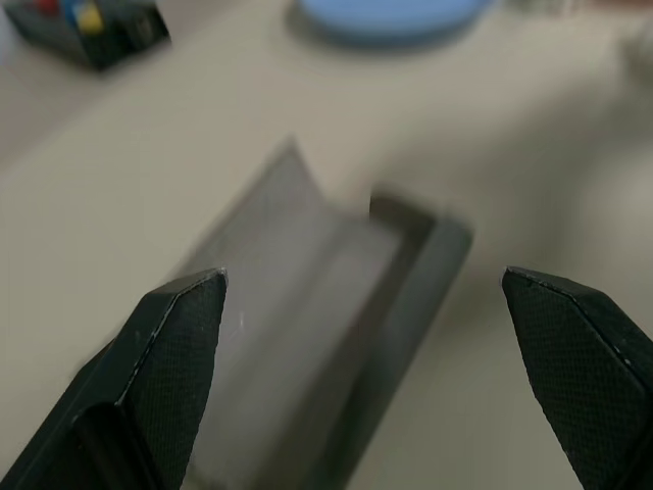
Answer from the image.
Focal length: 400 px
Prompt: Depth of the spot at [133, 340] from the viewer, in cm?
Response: Looks like 6.4cm.

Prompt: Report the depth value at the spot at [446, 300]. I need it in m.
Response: 0.199m or so.

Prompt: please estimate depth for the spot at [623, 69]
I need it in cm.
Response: 30.4cm, roughly.

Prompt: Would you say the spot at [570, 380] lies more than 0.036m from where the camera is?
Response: Yep

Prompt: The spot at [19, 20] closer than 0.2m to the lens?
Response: Nope

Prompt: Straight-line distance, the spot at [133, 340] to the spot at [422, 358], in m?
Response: Best guess: 0.143m.

